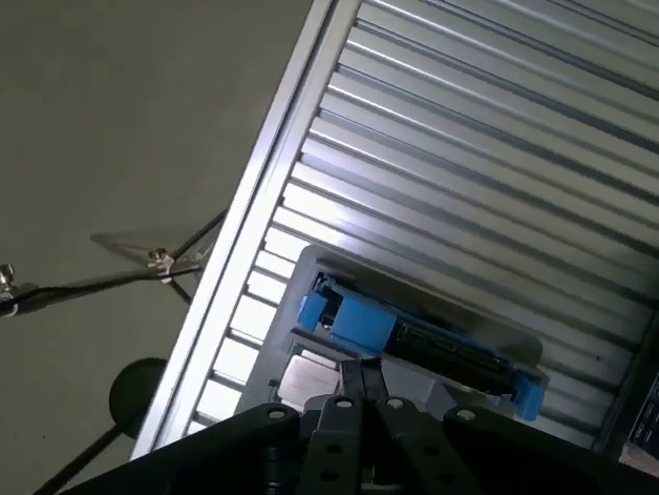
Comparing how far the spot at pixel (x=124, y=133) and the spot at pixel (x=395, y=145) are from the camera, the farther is the spot at pixel (x=124, y=133).
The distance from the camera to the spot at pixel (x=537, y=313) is 34.7 cm.
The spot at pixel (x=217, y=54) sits 117.6 cm from the camera.
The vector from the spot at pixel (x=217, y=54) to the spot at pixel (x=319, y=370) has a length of 110.9 cm.
